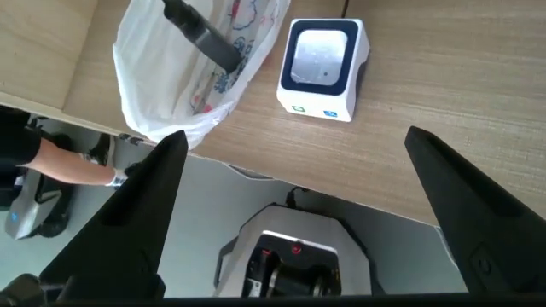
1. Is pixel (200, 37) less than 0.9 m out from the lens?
yes
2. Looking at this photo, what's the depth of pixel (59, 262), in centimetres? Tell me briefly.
The estimated depth of pixel (59, 262) from the camera is 6.4 cm.
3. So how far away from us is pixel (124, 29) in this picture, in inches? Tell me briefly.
Pixel (124, 29) lies at roughly 14.8 in from the camera.
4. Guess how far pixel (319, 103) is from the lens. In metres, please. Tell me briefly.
The camera is separated from pixel (319, 103) by 0.347 m.
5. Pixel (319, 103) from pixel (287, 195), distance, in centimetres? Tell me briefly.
Taking depth into account, pixel (319, 103) and pixel (287, 195) are 85.2 cm apart.
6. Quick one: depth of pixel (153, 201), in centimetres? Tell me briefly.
In camera coordinates, pixel (153, 201) has a depth of 8.6 cm.
